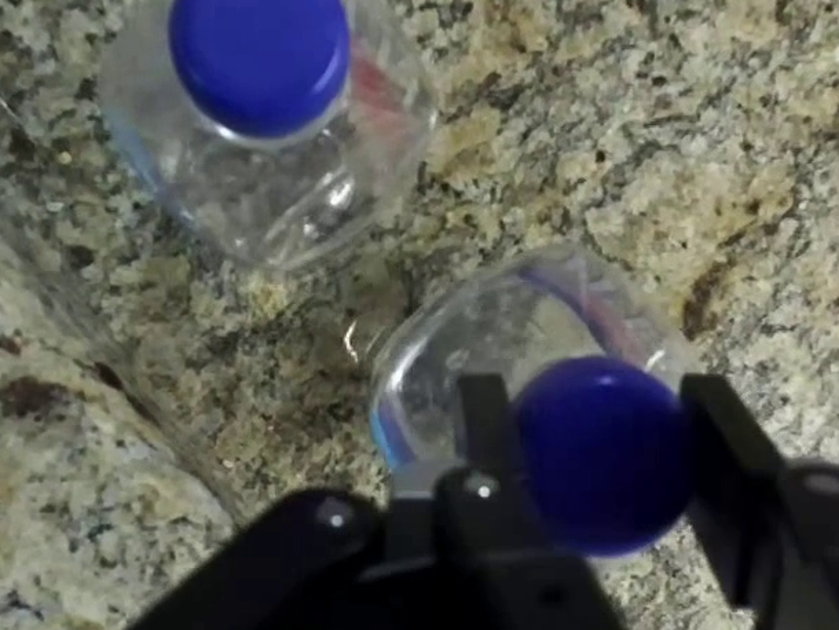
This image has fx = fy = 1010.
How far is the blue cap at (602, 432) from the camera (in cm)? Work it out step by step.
Real span ≈ 3.2 cm
Edges: (590, 356), (623, 554)
Apparent span = √((623 − 590)² + (554 − 356)²) = 201 px
Depth = focal length × real span ÷ apparent span = 1010 × 3.2 ÷ 201 = 16.1 cm
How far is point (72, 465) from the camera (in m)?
0.228
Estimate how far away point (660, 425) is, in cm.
16.0
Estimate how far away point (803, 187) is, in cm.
36.4
